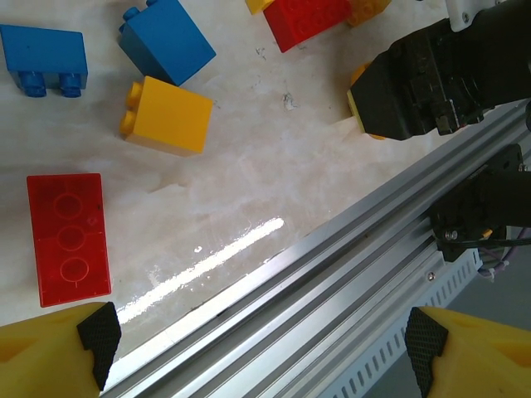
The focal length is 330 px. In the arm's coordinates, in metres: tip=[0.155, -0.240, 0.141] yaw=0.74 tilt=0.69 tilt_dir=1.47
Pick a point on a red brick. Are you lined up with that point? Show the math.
Red brick: at (68, 239)
Going straight down, the gripper lands at: (152, 252)
Offset right in the picture ≈ -0.047 m
Offset up in the picture ≈ 0.014 m
Picture right, in the arm's axes = (cos(yaw), sin(yaw)) = (cos(0.74), sin(0.74)) = (0.738, 0.674)
Picture up, in the arm's axes = (-sin(yaw), cos(yaw)) = (-0.674, 0.738)
Move = offset right × picture right + offset up × picture up = -0.047 × (0.738, 0.674) + 0.014 × (-0.674, 0.738) = (-0.044, -0.021) m
New position = tip + move = (0.155, -0.240) + (-0.044, -0.021) = (0.111, -0.261) m
Distance to move = √((-0.044)² + (-0.021)²) = 0.049 m
Lined up (within 0.02 m)? 0.049 ≥ 0.02, so no
